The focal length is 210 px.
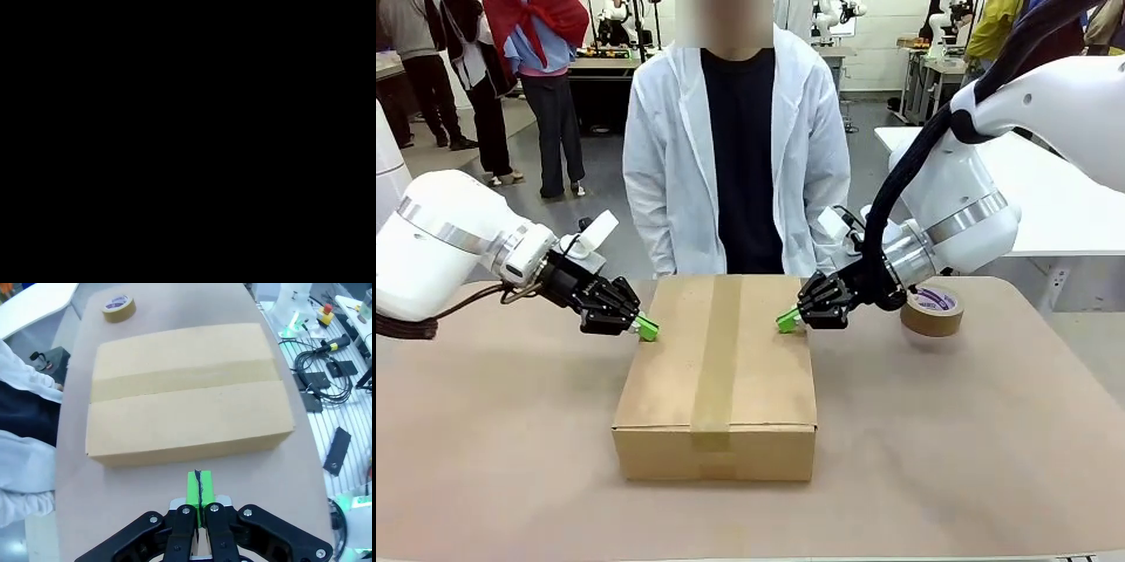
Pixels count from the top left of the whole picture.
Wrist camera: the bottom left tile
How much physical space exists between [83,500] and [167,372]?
31.6cm

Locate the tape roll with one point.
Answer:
(119, 307)

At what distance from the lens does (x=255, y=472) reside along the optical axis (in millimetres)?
393

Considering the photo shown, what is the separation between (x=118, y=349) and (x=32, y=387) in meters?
0.30

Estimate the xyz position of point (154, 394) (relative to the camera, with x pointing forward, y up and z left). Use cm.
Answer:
(35.7, 5.1, 5.3)

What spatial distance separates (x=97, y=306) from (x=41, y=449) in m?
0.53

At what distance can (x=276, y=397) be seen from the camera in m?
0.34

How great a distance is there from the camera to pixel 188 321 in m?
0.56

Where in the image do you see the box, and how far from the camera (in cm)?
(186,393), 35.3 cm

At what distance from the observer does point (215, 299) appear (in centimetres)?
59.7

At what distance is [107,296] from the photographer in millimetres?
671

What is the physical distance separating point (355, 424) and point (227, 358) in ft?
1.81

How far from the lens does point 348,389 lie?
568 millimetres

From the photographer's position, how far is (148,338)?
16.16 inches

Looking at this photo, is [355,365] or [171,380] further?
[355,365]

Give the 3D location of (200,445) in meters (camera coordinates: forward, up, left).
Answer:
(0.326, -0.032, -0.024)

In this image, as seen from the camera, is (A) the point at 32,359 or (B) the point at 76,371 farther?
(A) the point at 32,359

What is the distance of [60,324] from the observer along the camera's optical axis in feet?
6.77

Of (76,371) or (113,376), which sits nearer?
(113,376)
